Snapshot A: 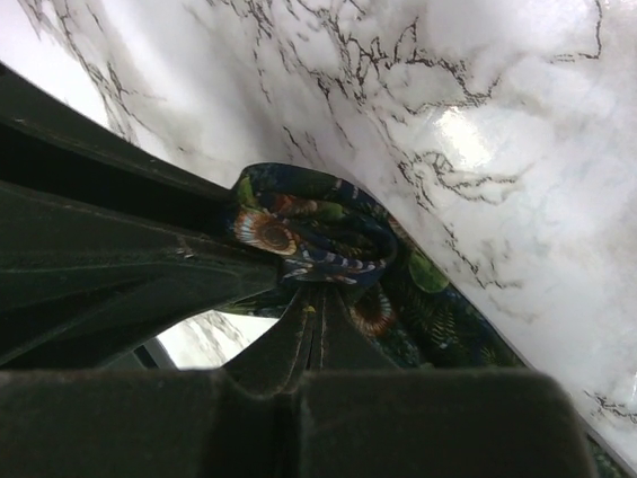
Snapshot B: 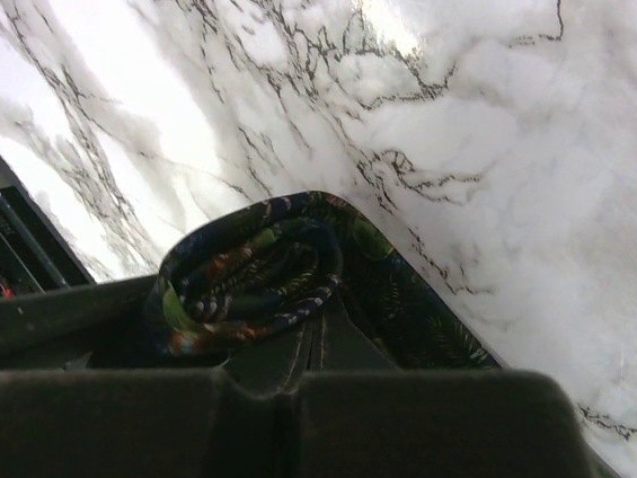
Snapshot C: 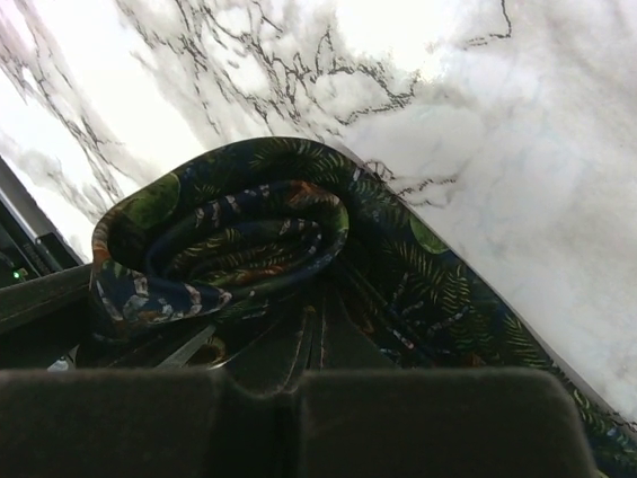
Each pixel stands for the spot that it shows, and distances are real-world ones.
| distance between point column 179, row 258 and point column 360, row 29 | 7 centimeters |
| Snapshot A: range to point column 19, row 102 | 9 centimeters |
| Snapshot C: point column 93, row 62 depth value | 19 centimeters |
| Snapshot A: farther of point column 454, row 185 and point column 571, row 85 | point column 454, row 185 |
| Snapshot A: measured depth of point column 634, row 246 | 11 centimeters |
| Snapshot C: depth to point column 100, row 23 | 18 centimeters |
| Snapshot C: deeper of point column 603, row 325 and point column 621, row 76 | point column 603, row 325 |
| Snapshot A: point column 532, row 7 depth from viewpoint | 10 centimeters |
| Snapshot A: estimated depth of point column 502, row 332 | 14 centimeters |
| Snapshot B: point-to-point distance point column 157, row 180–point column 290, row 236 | 9 centimeters |
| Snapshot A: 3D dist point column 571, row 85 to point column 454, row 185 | 4 centimeters |
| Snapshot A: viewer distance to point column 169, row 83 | 19 centimeters |
